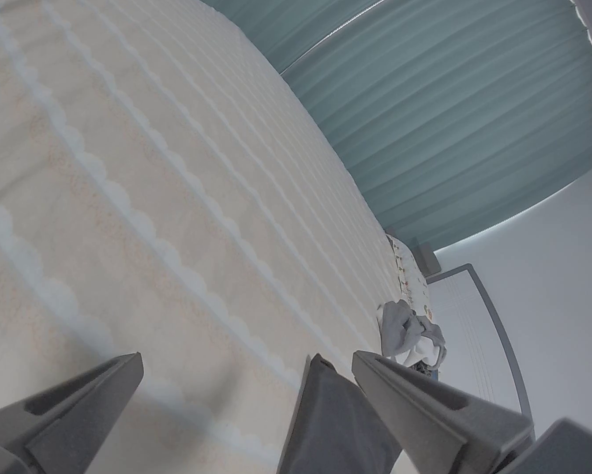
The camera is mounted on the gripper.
Guess how far the spot at pixel column 353, row 45 is from the lens. (in centimetres) -> About 118.4 centimeters from the camera.
Is the spot at pixel column 174, row 148 less than 30 centimeters out from the lens? Reply YES or NO. -> YES
What's the 3D distance the spot at pixel column 55, row 304 to the spot at pixel column 454, row 280? (in centimetres) -> About 179.8 centimeters, straight-line.
Taking the spot at pixel column 83, row 189 as the reference, how far behind it is the spot at pixel column 454, row 280 in depth? (in centimetres) -> The spot at pixel column 454, row 280 is farther by 129.8 centimeters.
The spot at pixel column 83, row 189 is how far from the spot at pixel column 174, row 148? (in centimetres) -> Best guess: 10.7 centimeters.
